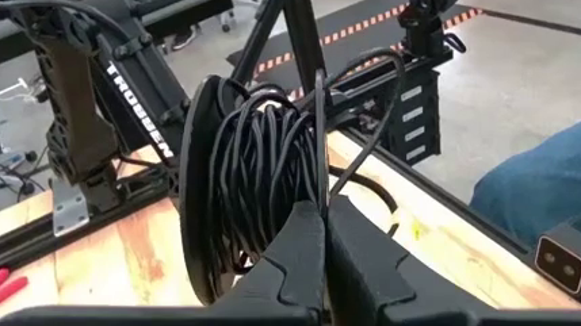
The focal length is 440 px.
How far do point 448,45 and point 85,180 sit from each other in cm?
67.1

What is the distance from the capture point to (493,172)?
2.403ft

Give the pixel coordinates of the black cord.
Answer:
(256, 199)

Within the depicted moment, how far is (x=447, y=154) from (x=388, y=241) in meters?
1.827

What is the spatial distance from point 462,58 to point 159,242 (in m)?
2.267

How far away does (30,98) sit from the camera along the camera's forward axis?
348.3 cm

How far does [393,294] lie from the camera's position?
0.062 metres

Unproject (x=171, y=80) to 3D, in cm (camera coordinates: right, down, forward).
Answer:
(-9.5, -6.6, 34.7)

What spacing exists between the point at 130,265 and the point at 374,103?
0.488 m

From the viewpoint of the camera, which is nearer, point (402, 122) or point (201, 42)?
point (402, 122)

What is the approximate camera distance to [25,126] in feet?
9.945

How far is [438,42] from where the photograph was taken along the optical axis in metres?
0.797

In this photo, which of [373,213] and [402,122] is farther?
[402,122]

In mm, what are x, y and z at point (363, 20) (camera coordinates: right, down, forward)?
(532, -1037, 3158)

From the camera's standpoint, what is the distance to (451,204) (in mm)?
535

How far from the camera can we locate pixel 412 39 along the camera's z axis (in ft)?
2.651

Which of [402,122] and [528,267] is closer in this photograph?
[528,267]

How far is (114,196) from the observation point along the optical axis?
0.644 metres
